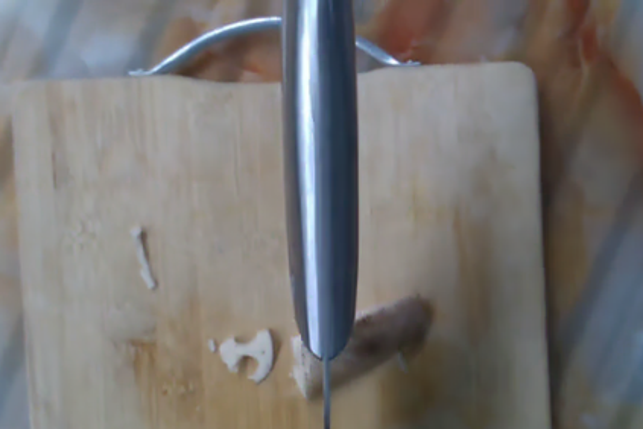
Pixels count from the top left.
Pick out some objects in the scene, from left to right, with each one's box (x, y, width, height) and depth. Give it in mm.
- white food slice: [131, 227, 26, 64], 303 mm
- white food slice: [219, 330, 55, 53], 306 mm

